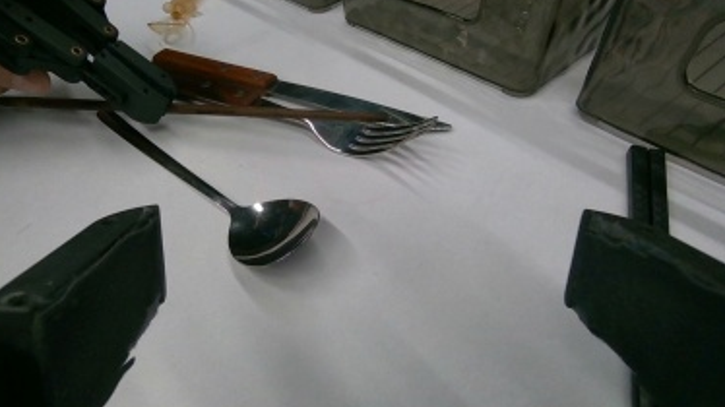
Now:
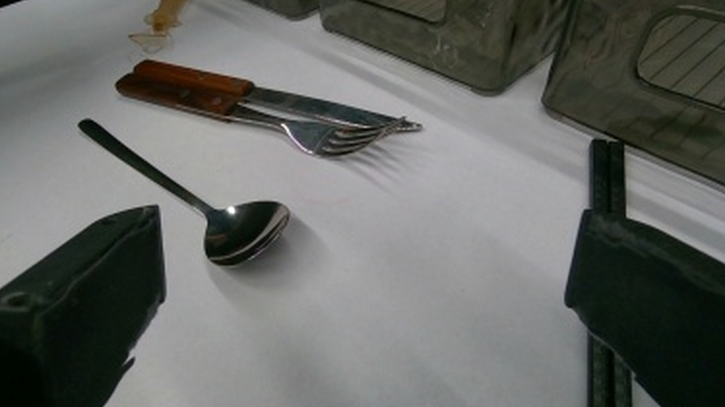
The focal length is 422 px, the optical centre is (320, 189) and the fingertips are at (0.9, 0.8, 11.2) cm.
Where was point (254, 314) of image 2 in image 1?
[280, 316]
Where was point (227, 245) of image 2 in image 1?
[254, 244]
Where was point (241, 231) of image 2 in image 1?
[268, 230]
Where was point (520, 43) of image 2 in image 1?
[556, 43]
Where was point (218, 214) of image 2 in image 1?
[242, 211]
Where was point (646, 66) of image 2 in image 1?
[694, 71]
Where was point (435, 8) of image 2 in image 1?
[462, 4]
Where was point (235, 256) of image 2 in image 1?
[263, 256]
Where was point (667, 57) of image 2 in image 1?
[706, 61]
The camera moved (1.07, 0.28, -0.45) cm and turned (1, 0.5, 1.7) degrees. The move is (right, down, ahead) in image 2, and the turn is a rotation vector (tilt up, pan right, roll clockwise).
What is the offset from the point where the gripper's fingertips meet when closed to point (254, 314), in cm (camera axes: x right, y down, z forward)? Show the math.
In image 1: (280, 316)
Lens distortion: small
Without the rotation = (280, 316) rotated by (-1, -0.5, -1.7) degrees = (280, 325)
Parallax in x = 280 - 254 = 26 px
Pixels from centre = 280 - 320 = -40 px
Depth = (focal length × move right - pixels from centre × move ahead) / parallax = (422 × 1.07 - (-40) × (-0.45)) / 26 = (451.54 - 18) / 26 = 433.54 / 26 = 16.7 cm
Right of the camera = (x - centre x) × depth / focal length = (254 - 320) × 16.7 / 422 = -2.6 cm
Down from the camera = (y - centre y) × depth / focal length = (314 - 189) × 16.7 / 422 = 4.9 cm
Offset = (right, down, depth) - fingertips = (-2.6, 4.9, 16.7) - (0.9, 0.8, 11.2) = (-3.5, 4.1, 5.5) cm
Is that point where the fingertips would close? no
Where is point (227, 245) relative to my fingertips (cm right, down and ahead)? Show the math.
In image 1: (254, 244)
Lens distortion: small
Without the rotation = (254, 244) rotated by (-1, -0.5, -1.7) degrees = (252, 254)
Parallax in x = 252 - 227 = 25 px
Pixels from centre = 252 - 320 = -68 px
Depth = (focal length × move right - pixels from centre × move ahead) / parallax = (422 × 1.07 - (-68) × (-0.45)) / 25 = (451.54 - 30.6) / 25 = 420.94 / 25 = 16.8 cm
Right of the camera = (x - centre x) × depth / focal length = (227 - 320) × 16.8 / 422 = -3.7 cm
Down from the camera = (y - centre y) × depth / focal length = (245 - 189) × 16.8 / 422 = 2.2 cm
Offset = (right, down, depth) - fingertips = (-3.7, 2.2, 16.8) - (0.9, 0.8, 11.2) = (-4.6, 1.4, 5.6) cm
Is that point where the fingertips would close? no
